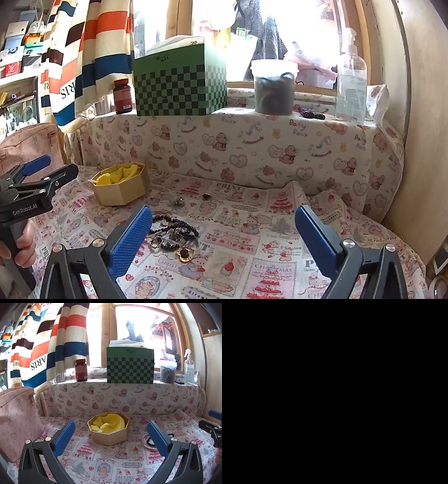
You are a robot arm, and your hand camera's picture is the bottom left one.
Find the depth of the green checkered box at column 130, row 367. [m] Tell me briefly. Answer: 0.280 metres from the camera.
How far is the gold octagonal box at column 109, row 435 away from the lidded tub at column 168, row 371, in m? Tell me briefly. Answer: About 0.355 metres, straight-line.
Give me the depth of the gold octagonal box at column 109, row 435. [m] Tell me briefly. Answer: Looks like 0.187 metres.
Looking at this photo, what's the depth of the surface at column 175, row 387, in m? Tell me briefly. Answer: 0.305 metres or so.
